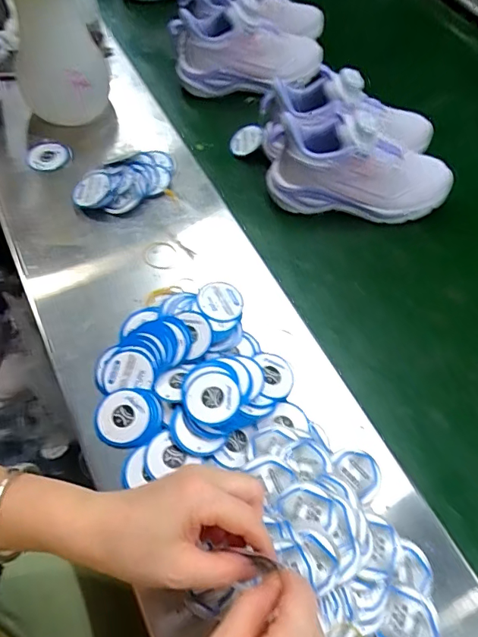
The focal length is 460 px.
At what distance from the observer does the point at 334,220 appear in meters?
0.568

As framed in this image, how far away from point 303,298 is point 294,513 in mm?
232

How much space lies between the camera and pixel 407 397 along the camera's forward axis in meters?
0.454

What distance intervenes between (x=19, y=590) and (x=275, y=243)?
43.9 centimetres

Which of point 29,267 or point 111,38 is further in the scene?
point 111,38

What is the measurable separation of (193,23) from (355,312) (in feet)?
1.450

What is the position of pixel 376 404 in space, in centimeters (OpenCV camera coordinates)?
(13.5, 8.5, 45.1)

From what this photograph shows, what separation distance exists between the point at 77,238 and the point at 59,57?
273 mm

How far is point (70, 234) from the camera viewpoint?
0.501 m

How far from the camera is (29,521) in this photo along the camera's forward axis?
0.946ft

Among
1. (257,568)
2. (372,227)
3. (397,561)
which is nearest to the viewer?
(257,568)

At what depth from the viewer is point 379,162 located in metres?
0.508

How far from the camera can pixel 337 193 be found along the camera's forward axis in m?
0.536

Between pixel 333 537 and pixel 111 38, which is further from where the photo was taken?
pixel 111 38

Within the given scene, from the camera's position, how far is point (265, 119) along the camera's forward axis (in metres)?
0.578

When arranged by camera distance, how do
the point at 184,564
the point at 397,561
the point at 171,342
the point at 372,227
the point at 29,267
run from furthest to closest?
the point at 372,227, the point at 29,267, the point at 171,342, the point at 397,561, the point at 184,564

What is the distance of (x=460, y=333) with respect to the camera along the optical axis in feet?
1.608

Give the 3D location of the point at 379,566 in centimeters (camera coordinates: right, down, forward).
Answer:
(10.8, 19.0, 35.2)

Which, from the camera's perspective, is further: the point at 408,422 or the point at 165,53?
the point at 165,53

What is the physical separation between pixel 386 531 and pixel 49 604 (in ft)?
1.043

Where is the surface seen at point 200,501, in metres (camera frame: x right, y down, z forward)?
(-0.023, 0.111, 0.277)

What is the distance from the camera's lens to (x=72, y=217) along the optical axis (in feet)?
1.673

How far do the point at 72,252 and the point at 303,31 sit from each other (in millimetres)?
493
